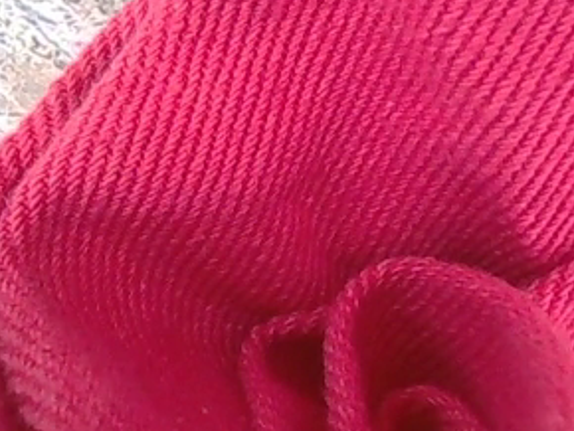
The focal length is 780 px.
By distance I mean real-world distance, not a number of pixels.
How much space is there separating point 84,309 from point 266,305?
1.8cm

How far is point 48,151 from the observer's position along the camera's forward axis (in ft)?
0.23

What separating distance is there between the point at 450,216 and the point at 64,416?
0.129ft

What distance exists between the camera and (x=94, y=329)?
0.07m

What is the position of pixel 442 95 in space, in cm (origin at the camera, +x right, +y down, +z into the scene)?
(1.4, -1.1, 6.9)

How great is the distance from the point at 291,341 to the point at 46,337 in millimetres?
25

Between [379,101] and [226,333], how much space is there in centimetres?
2.8

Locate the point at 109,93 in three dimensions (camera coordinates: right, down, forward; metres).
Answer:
(-0.015, -0.011, 0.069)

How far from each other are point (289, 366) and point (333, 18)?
0.04m

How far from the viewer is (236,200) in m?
0.07

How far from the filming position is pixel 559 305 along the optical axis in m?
0.07

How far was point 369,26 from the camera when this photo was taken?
0.216 ft

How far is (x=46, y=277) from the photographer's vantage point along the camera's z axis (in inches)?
2.81

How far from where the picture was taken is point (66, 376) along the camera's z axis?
0.220ft

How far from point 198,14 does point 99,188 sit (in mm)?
18

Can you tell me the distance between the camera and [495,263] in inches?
3.06

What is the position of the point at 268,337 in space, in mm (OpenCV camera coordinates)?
(-2, 13, 81)

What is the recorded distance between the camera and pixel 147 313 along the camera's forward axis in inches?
2.93
